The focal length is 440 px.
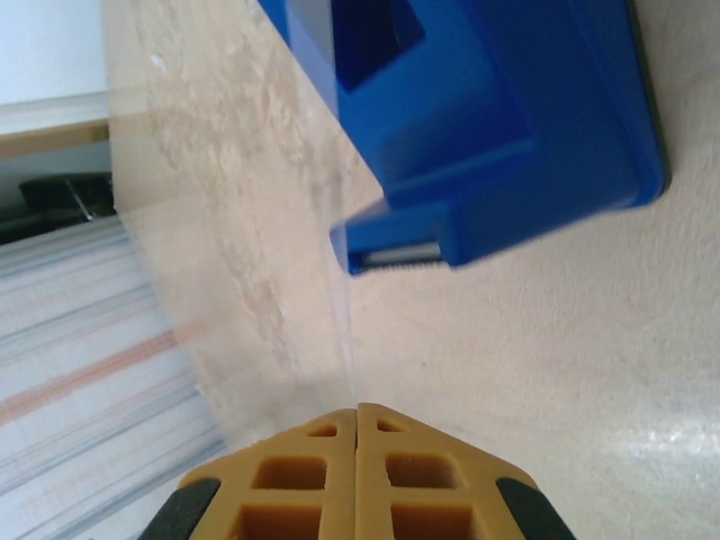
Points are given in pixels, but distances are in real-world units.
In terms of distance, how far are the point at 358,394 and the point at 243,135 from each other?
18.5 centimetres

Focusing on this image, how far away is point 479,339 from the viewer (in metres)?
0.182

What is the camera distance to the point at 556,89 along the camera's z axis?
8.6 cm

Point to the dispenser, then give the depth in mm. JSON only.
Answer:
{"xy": [506, 113], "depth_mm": 85}

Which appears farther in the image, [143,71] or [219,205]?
[143,71]

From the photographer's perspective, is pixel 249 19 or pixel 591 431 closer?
pixel 591 431

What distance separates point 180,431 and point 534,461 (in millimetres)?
796

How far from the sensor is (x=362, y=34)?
0.350 ft

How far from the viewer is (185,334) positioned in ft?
2.415

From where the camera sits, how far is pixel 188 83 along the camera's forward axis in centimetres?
33.2

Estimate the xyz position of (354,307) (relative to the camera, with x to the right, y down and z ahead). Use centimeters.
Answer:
(-0.1, 2.3, 25.3)

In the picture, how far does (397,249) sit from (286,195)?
18.9 centimetres

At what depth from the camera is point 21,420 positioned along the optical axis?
72.7 centimetres

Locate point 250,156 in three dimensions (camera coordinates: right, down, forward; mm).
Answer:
(-71, -73, 292)

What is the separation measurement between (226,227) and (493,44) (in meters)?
0.329

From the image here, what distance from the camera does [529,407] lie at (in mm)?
173

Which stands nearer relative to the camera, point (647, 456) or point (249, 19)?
point (647, 456)

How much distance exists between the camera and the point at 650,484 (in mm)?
143
